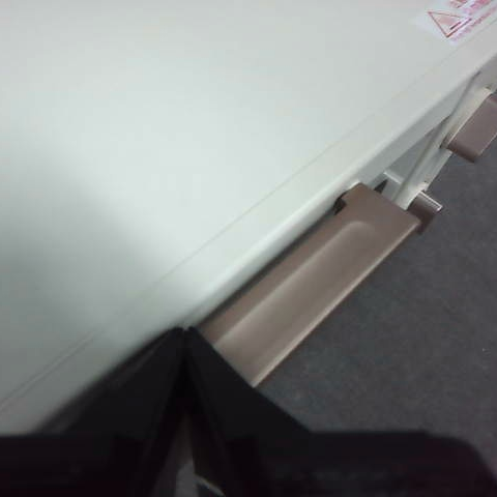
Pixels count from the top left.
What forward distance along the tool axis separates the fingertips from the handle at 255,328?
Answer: 25 millimetres
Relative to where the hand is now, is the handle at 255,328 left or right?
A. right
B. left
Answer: A
